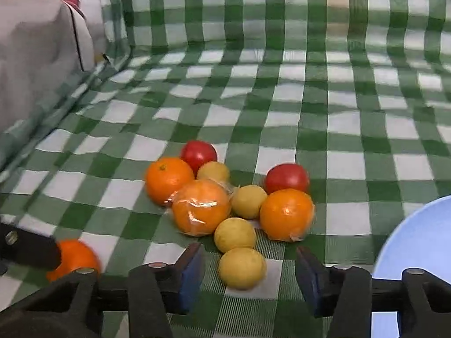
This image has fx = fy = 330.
Which way the small yellow-brown round fruit at [242, 267] moves to reach the checked cloth at [408, 41], left or right in the image: right.
the depth move for the checked cloth at [408, 41] to reach the small yellow-brown round fruit at [242, 267], relative to the camera, is closer
Toward the small yellow-brown round fruit at [242, 267], the checked cloth at [408, 41] must move in the image in this vertical direction: down.
